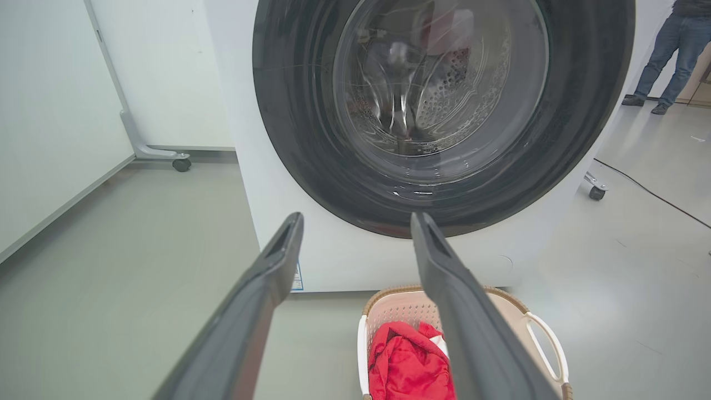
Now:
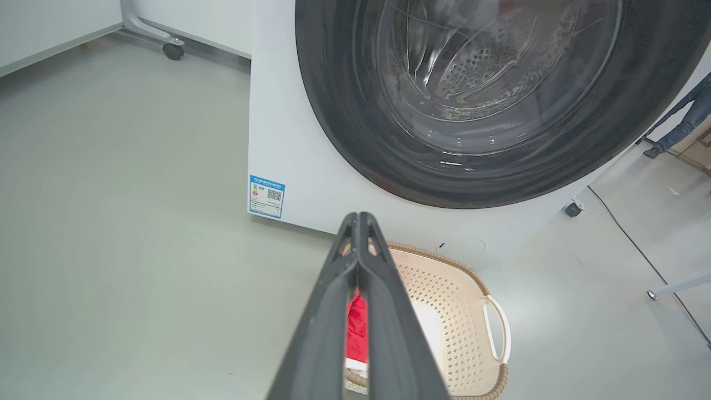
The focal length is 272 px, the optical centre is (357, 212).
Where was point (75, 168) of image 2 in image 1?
[113, 292]
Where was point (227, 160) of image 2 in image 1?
[245, 246]
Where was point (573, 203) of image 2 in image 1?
[594, 187]
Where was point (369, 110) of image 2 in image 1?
[352, 170]
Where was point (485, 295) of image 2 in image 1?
[525, 313]
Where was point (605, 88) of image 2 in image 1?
[560, 82]
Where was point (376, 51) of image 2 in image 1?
[341, 120]
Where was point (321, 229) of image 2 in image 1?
[346, 289]
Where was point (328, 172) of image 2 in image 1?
[334, 233]
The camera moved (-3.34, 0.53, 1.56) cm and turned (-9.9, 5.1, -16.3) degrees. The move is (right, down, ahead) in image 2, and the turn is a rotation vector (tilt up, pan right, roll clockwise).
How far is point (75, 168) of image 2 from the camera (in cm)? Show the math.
Same point in image 1: (113, 292)
Lens distortion: too large to triangulate
Estimated depth ≈ 55.4 cm
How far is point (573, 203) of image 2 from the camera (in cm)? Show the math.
Same point in image 1: (594, 187)
Lens distortion: too large to triangulate
Estimated depth ≈ 110.7 cm
